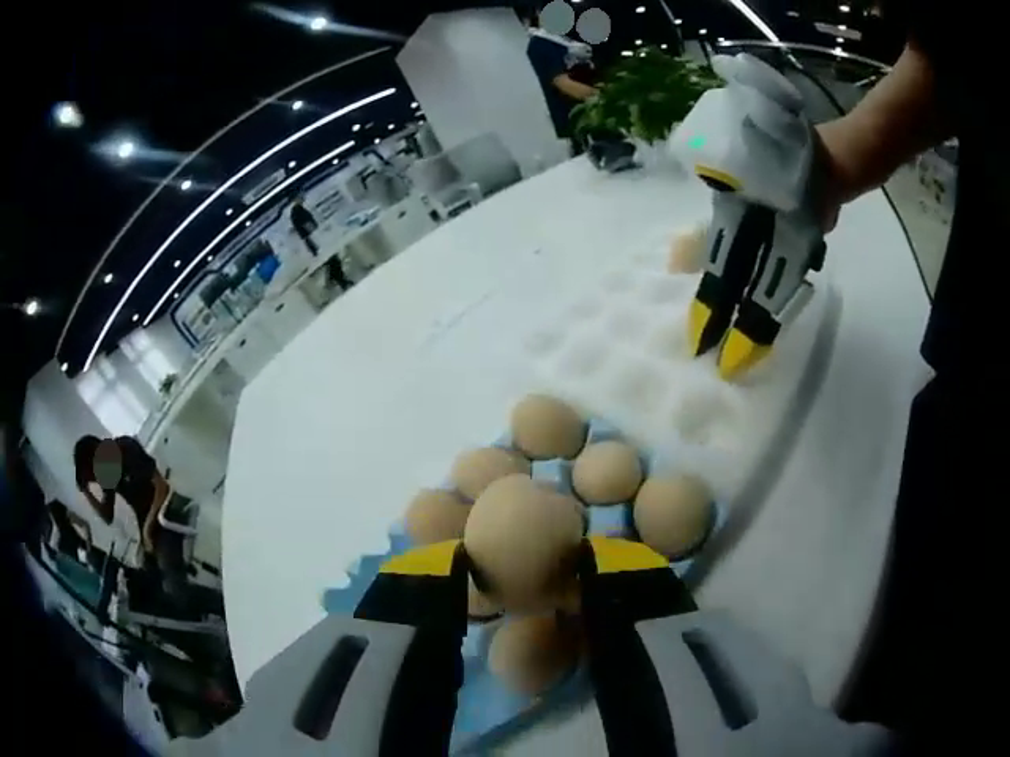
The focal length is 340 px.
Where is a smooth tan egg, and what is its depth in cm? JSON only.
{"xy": [674, 508], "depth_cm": 13.6}
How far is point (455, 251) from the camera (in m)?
0.74
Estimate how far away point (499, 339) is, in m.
0.38
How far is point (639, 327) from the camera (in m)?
0.26
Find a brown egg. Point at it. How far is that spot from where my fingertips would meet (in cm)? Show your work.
Where the fingertips would meet: at (509, 513), depth ≈ 12.4 cm
Brown egg: at (548, 429), depth ≈ 19.7 cm
Ahead = object depth − fingertip depth = 19.7 − 12.4 = 7.3 cm
Right of the fingertips ≈ 2.2 cm
Down from the fingertips ≈ -2.4 cm
Total distance = √(ahead² + right² + down²) = √(7.3² + 2.2² + (-2.4)²) = 8.0 cm
